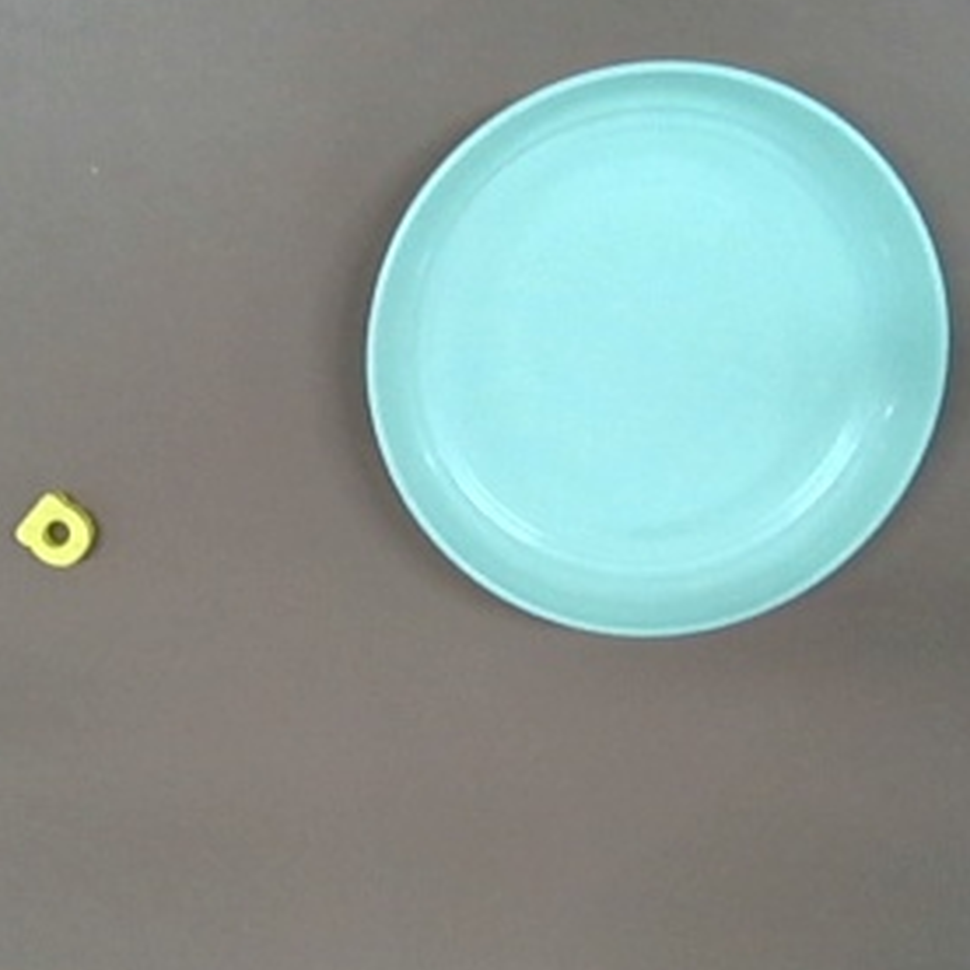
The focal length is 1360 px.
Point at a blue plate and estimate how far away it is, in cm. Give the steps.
Position in the image: (663, 306)
Opposite edges: (369, 350), (947, 350)
Size in pixels = 947 - 369 = 578 px
Physical size ~ 19.7 cm
Depth = focal length * physical size / size in pixels = 1360 * 19.7 / 578 = 46.4 cm
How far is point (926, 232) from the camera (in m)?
0.443
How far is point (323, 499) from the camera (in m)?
0.514
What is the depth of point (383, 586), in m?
0.524
